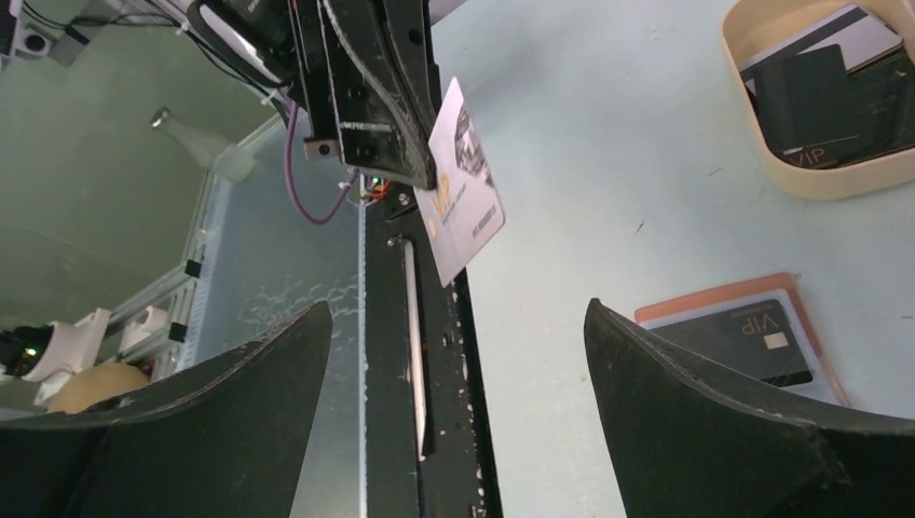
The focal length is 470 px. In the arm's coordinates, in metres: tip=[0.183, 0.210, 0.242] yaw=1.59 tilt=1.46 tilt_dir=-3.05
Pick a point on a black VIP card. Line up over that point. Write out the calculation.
Black VIP card: pixel (741, 337)
Where the gripper would land: (643, 432)
Error right in the picture ≈ 0.076 m
Error up in the picture ≈ 0.049 m
Picture right, in the arm's axes = (cos(yaw), sin(yaw)) = (cos(1.59), sin(1.59)) = (-0.019, 1.000)
Picture up, in the arm's axes = (-sin(yaw), cos(yaw)) = (-1.000, -0.019)
Move = error right * picture right + error up * picture up = 0.076 * (-0.019, 1.000) + 0.049 * (-1.000, -0.019) = (-0.050, 0.075) m
Target = tip + move = (0.183, 0.210) + (-0.050, 0.075) = (0.133, 0.285) m
Length of the move = sqrt((-0.050)^2 + 0.075^2) = 0.090 m
Lined up already (within 0.02 m)? 0.090 >= 0.02, so no
